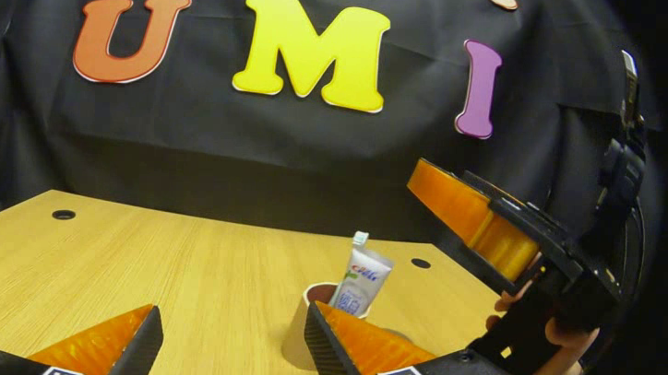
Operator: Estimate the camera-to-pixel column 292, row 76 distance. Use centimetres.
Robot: 61.9
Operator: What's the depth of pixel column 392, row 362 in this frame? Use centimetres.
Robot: 9.6
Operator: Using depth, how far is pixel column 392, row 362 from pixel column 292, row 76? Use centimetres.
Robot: 64.3
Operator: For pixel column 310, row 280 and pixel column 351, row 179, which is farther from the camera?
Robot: pixel column 351, row 179
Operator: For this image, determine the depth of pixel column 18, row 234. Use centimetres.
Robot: 26.6
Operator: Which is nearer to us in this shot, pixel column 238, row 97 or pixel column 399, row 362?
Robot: pixel column 399, row 362
